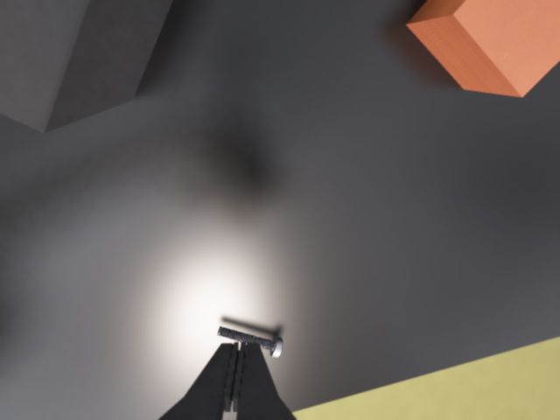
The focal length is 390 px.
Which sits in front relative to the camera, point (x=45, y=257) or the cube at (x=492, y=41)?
The cube at (x=492, y=41) sits closer.
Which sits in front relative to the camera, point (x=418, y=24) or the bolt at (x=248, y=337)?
Point (x=418, y=24) sits closer.
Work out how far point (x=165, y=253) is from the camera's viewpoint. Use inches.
Roughly 8.1 inches.
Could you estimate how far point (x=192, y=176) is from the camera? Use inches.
Close to 7.6 inches.
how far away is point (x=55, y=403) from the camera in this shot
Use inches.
It's about 9.2 inches away.
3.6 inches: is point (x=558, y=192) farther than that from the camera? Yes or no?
Yes.
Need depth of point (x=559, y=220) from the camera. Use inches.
The camera is 8.6 inches from point (x=559, y=220).
